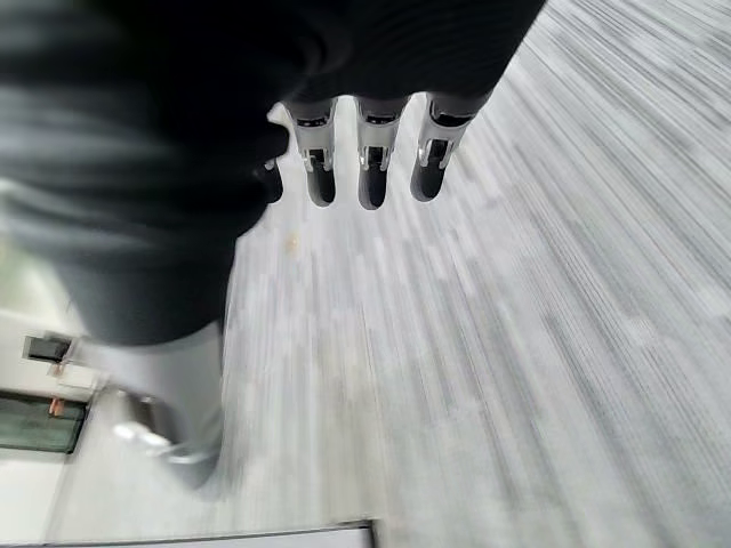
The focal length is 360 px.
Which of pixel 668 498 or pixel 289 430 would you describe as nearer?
pixel 668 498

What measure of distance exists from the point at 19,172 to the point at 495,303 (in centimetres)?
86.7

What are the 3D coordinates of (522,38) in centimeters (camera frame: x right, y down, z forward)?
(3.4, -5.0, 7.1)

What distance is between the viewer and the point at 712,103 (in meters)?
0.623

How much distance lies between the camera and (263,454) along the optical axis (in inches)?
54.58

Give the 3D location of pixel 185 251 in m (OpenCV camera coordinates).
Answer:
(-0.032, -0.008, 0.071)

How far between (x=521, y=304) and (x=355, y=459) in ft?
2.021

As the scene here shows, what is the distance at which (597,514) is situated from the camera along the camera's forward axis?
23.09 inches

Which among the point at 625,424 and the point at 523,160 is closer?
the point at 625,424

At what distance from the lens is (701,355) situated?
54.7 centimetres

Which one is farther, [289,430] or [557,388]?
[289,430]

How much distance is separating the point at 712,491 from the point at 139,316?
0.745 meters

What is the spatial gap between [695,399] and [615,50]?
2.409ft

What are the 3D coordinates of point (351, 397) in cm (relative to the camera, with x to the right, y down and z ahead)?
(0.9, 32.5, 110.3)

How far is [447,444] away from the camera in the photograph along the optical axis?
0.823 m

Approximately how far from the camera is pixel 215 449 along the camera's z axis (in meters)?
0.272

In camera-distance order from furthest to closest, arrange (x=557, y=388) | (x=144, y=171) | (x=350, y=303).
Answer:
(x=350, y=303)
(x=557, y=388)
(x=144, y=171)

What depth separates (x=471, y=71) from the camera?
0.066 m

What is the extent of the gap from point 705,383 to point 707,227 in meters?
0.251

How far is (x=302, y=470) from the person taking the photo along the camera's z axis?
1183mm

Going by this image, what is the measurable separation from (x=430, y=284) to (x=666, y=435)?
0.567 m

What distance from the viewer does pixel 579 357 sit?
2.205ft

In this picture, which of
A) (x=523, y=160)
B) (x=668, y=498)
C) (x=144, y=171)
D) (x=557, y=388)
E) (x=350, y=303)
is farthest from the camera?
(x=350, y=303)
